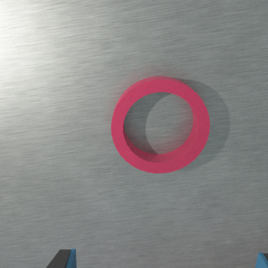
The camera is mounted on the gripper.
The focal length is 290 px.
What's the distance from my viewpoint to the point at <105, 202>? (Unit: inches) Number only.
13.9
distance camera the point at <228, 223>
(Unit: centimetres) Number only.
36.2
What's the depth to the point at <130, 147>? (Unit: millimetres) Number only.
309
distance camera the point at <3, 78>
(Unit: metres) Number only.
0.304
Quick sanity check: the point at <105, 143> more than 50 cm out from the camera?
No.
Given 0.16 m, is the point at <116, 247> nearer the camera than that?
No.
